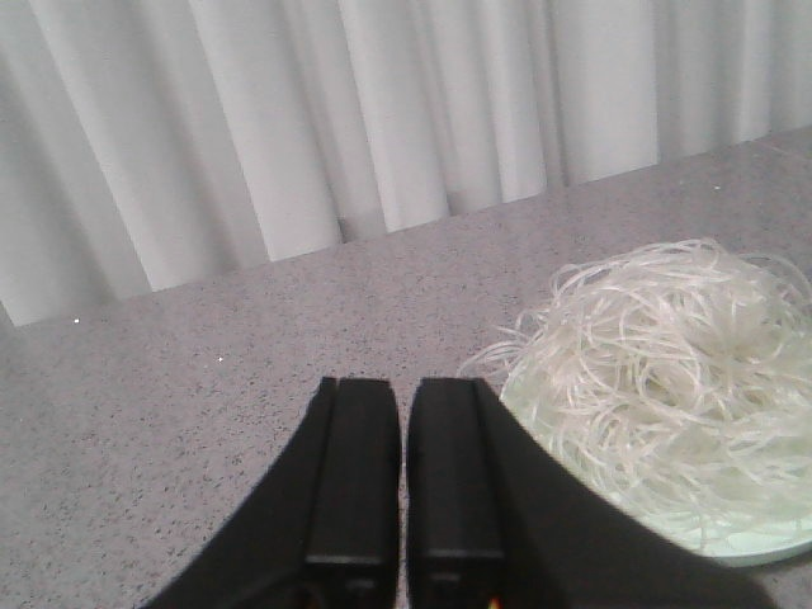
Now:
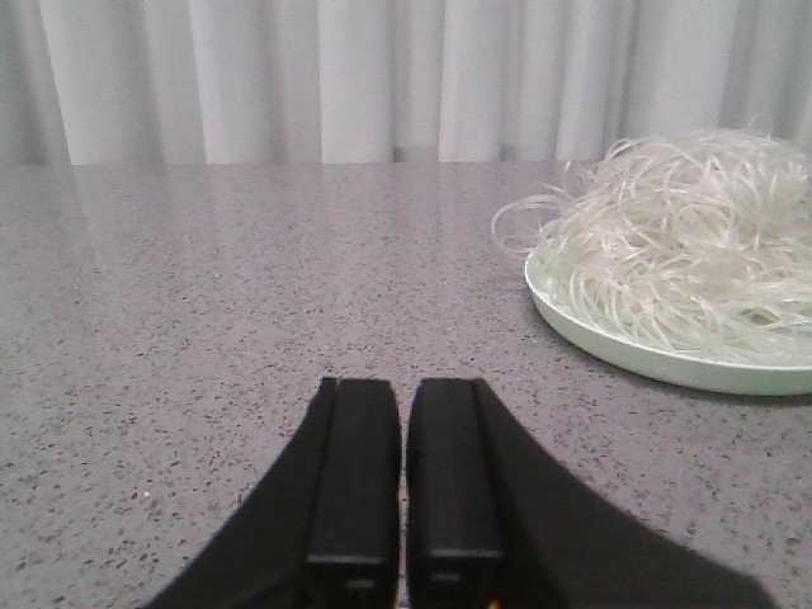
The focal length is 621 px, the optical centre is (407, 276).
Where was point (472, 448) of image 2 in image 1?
on the gripper
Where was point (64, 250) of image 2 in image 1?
[24, 471]
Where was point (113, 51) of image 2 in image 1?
[26, 198]
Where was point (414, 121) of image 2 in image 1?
[354, 190]
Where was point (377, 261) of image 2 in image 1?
hidden
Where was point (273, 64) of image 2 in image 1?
[196, 169]
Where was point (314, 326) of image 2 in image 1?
hidden
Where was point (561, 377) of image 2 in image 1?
hidden
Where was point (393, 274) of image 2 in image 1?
hidden
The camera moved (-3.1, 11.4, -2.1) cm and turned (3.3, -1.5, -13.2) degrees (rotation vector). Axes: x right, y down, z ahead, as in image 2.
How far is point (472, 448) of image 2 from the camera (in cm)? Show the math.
Same point in image 1: it moves with the camera, so can't triangulate
Depth by eye: about 9.4 cm
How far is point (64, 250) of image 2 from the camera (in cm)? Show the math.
Same point in image 1: (24, 471)
Lens distortion: small
Without the rotation = (24, 471) rotated by (-3.3, 1.5, 13.2) degrees = (2, 416)
Disparity in y = 416 - 250 = 166 px
Pixels from centre = 416 - 276 = 140 px
Depth = (focal length * move down - pixels from centre * move ahead) / disparity = (621 * 11.4 - 140 * (-2.1)) / 166 = (7079.4 - (-294)) / 166 = 7373.4 / 166 = 44.4 cm
